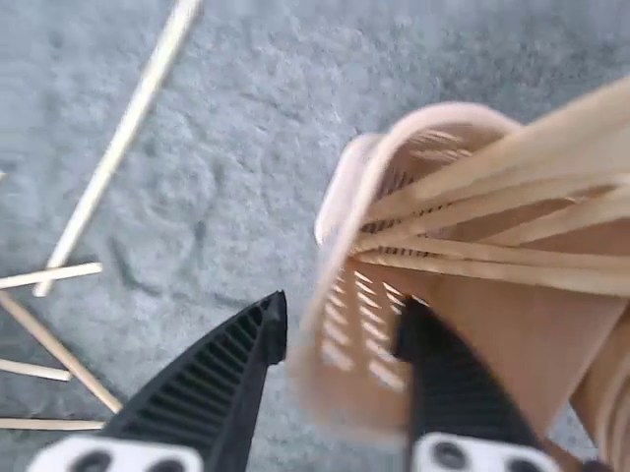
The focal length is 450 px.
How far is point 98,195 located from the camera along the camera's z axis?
251mm

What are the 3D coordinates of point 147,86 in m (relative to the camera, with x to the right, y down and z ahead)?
(-0.087, -0.077, 0.238)

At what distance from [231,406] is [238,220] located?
0.171 m

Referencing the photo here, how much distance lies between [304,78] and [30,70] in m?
0.147

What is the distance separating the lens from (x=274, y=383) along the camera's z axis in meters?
0.271

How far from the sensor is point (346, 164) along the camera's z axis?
243 millimetres

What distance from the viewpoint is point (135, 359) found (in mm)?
270

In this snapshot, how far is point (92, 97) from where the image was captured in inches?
9.47

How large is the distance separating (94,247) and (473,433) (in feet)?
0.768

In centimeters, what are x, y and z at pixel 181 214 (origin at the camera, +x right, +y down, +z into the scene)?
(-7.3, -0.9, 25.2)

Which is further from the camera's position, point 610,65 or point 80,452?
point 610,65

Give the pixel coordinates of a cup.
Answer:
(522, 325)

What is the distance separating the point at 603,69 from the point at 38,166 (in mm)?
303

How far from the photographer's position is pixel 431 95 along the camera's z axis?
234mm

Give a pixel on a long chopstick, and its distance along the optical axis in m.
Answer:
[119,147], 0.245 m

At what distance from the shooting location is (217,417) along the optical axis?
0.085 m

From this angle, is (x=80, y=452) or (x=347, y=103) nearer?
(x=80, y=452)

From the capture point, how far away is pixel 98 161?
247 millimetres

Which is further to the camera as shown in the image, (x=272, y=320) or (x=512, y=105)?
(x=512, y=105)
